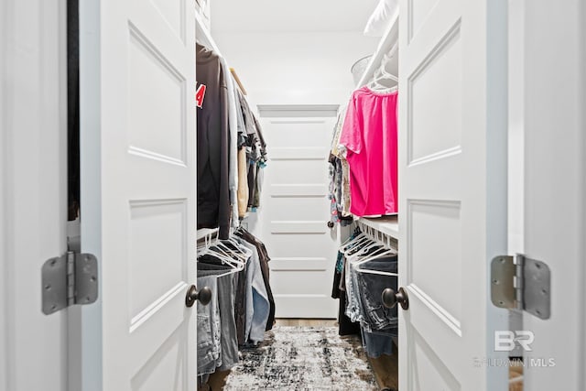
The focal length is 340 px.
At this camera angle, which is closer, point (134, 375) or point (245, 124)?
point (134, 375)

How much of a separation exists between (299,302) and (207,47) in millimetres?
2477

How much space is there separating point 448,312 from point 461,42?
567 mm

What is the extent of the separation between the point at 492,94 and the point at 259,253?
2.03 meters

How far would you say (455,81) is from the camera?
0.73 m

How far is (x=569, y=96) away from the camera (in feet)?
1.48

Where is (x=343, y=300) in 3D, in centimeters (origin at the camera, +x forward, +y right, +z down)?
(253, 37, 77)

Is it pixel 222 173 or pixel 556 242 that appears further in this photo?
pixel 222 173

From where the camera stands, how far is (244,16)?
297cm

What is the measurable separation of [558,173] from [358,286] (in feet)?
4.30

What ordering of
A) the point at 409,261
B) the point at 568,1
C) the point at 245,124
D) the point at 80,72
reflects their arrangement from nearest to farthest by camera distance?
1. the point at 568,1
2. the point at 80,72
3. the point at 409,261
4. the point at 245,124

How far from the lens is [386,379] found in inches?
80.7

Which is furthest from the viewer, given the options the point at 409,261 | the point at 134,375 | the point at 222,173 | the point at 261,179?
the point at 261,179

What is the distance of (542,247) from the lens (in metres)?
0.50

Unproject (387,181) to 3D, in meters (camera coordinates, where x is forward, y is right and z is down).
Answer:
(1.77, 0.49, -0.07)

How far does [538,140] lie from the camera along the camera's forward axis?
1.65 ft

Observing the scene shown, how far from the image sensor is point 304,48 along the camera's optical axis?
127 inches

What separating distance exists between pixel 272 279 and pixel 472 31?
2.97 m

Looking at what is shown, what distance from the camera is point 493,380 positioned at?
578 millimetres

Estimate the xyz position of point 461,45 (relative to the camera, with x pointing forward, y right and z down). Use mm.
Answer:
(684, 334, -299)

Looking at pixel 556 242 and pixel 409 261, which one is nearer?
pixel 556 242

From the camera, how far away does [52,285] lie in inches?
21.6

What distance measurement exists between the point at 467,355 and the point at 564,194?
362 millimetres
